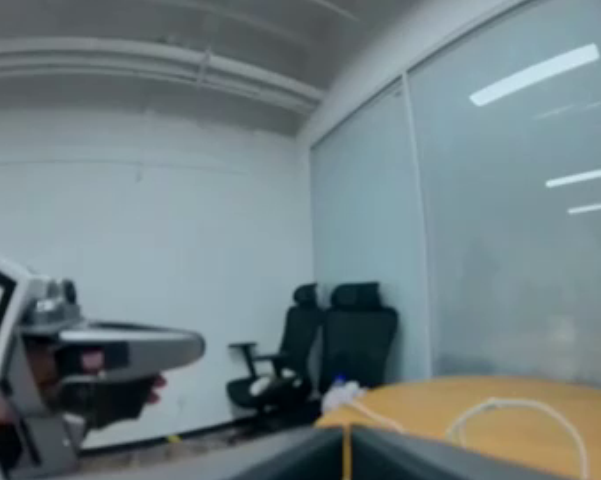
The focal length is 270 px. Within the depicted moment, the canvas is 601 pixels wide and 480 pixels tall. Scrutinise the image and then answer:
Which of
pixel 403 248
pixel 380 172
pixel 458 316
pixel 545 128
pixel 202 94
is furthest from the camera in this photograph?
pixel 202 94

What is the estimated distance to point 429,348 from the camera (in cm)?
111.1

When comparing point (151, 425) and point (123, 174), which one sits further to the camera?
point (123, 174)

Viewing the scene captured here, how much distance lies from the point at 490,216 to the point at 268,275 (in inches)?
65.68

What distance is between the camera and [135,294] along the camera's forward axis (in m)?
1.772

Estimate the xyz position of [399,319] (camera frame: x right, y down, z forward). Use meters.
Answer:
(0.534, 0.423, 1.327)

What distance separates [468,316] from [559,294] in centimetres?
39.0

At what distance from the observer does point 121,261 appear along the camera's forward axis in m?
1.781

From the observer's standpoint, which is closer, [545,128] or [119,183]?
[545,128]

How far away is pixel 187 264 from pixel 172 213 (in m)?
0.397

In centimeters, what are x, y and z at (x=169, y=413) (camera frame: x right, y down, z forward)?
(-102.7, 122.2, 165.7)

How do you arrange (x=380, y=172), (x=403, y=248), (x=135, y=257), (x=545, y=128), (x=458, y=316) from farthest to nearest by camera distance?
(x=135, y=257) > (x=380, y=172) > (x=403, y=248) > (x=458, y=316) > (x=545, y=128)

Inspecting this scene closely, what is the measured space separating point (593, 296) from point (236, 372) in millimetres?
2201

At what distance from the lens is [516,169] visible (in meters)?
0.844

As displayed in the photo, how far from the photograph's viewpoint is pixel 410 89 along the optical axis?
138.1 cm

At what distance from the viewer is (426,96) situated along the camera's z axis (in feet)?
4.188

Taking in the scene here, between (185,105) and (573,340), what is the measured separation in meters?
2.876

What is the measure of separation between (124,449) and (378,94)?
298.8 cm

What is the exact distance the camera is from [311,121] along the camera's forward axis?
7.701 ft

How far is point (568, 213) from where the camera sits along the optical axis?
65.7 centimetres

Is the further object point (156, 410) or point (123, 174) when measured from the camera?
point (123, 174)

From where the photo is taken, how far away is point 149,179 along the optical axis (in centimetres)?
196.9

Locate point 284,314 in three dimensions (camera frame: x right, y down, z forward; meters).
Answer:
(-0.144, 0.618, 2.193)
